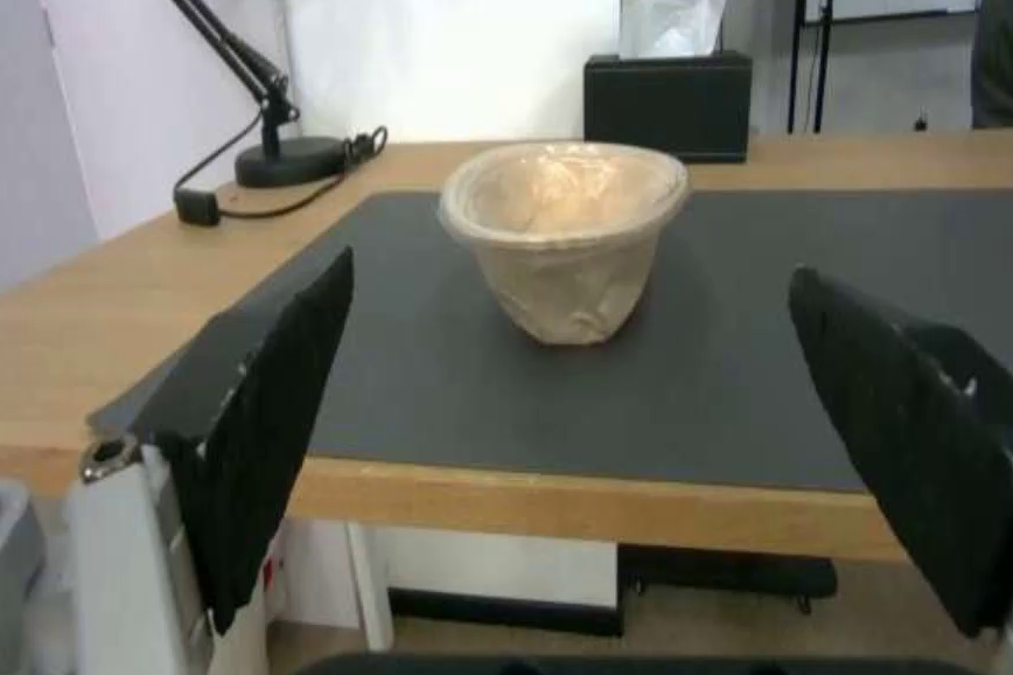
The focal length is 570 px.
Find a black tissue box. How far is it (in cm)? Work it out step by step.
Location: (679, 106)
Edges: (585, 106), (749, 106)
Apparent size = 749 - 585 = 164 px
Real size ≈ 19.4 cm
Distance from the camera = focal length * real size / apparent size = 570 * 19.4 / 164 = 67.4 cm
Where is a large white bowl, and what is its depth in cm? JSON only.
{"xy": [571, 258], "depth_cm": 27.7}
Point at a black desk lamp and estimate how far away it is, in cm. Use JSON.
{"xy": [279, 162], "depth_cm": 70.9}
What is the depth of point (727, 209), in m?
0.535
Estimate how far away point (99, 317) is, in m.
0.424
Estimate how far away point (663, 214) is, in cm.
30.2
